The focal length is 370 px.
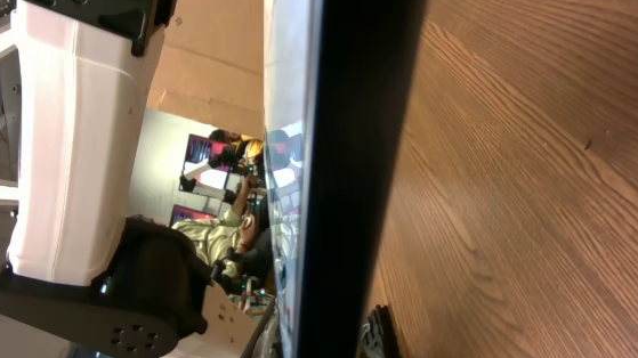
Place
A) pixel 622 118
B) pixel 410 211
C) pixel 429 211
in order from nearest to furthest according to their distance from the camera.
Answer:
pixel 622 118 → pixel 429 211 → pixel 410 211

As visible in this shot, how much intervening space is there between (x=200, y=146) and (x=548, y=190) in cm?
280.9

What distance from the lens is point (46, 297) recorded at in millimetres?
242

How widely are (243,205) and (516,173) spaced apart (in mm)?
1907

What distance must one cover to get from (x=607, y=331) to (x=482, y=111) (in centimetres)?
29.4

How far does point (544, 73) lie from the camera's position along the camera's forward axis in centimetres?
40.9

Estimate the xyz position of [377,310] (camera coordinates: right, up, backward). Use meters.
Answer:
(0.093, -0.211, -0.592)

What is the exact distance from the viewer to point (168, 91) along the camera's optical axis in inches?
30.13

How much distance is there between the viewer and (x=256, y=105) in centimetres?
80.6

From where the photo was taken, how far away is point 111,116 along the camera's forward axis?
7.94 inches

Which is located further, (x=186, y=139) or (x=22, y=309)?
(x=186, y=139)

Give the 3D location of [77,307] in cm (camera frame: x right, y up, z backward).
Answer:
(-16.4, -8.7, -24.7)

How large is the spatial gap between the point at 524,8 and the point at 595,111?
0.643 ft

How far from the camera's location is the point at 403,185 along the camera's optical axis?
2.095ft

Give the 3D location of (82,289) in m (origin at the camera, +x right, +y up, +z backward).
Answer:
(-0.163, -0.076, -0.252)

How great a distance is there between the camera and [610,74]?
338mm

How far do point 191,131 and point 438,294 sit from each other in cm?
310.7

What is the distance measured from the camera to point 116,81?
0.192m

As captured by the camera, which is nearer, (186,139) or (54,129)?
(54,129)

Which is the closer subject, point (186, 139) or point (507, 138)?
point (507, 138)

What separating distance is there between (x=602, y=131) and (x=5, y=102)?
4.330 m

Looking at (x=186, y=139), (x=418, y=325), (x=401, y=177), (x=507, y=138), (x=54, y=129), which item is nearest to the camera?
(x=54, y=129)

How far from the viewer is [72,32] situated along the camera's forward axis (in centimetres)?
17.8
